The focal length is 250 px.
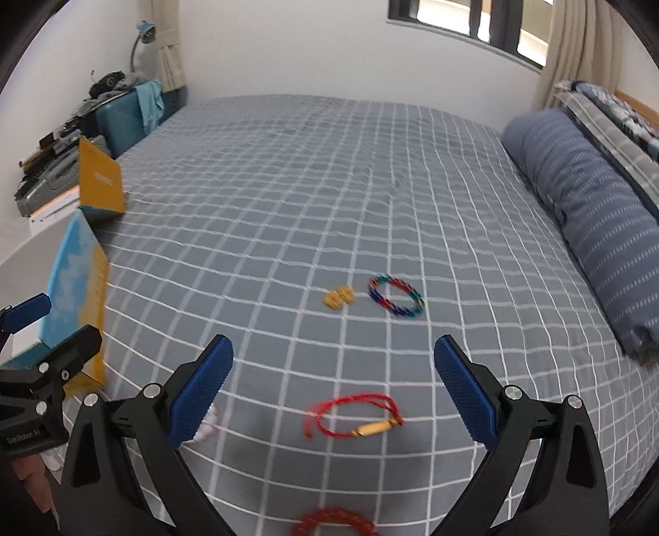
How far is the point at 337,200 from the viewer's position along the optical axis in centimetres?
46.1

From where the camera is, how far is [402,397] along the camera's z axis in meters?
0.220

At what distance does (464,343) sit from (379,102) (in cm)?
96.3

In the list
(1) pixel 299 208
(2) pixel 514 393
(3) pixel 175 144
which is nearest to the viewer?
(2) pixel 514 393

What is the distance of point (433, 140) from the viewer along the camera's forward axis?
0.723 m

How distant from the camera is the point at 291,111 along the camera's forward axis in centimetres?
79.7

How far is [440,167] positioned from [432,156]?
76 mm

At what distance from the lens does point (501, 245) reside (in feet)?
1.329

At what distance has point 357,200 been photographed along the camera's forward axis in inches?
18.23

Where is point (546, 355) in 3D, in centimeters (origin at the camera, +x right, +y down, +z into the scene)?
(28.4, 11.7, 24.1)

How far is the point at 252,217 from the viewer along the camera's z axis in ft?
1.332

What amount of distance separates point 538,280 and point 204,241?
562mm

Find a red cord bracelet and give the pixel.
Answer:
(354,417)

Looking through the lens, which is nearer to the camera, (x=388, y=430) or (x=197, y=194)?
(x=388, y=430)

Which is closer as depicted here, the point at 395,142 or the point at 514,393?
the point at 514,393

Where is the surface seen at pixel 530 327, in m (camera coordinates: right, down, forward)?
(0.273, 0.082, 0.274)

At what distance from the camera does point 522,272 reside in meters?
0.355

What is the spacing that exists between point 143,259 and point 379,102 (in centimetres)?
97.6
